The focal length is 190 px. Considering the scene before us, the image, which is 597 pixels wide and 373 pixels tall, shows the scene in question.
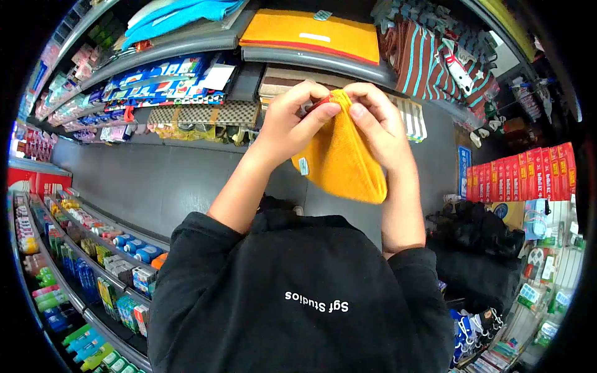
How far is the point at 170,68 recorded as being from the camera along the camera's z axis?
1.394 ft

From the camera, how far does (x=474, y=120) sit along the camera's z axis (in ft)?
4.840

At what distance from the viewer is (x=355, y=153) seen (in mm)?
224

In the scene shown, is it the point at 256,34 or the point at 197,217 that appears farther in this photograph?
the point at 256,34

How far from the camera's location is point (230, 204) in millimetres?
273

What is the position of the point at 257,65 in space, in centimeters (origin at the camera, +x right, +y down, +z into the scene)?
(-15.6, -46.8, 58.2)

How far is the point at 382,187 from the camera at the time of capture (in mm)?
260

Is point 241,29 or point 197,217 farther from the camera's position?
point 241,29

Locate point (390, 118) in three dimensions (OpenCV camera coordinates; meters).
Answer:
(0.104, -0.085, 0.191)

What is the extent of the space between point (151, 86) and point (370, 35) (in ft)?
2.719

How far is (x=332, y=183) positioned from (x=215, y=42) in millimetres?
441

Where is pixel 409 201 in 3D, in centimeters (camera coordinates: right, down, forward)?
(16.9, 1.4, 25.9)

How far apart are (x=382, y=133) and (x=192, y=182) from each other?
5.729 feet

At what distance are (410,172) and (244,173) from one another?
8.88 inches

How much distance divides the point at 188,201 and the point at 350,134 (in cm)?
172.9

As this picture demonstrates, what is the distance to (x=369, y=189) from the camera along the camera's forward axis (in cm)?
25.7

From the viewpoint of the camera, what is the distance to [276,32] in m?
0.348

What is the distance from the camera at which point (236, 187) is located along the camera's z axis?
0.263 meters

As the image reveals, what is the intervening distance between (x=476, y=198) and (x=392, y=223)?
6.394 feet

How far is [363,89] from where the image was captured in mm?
189
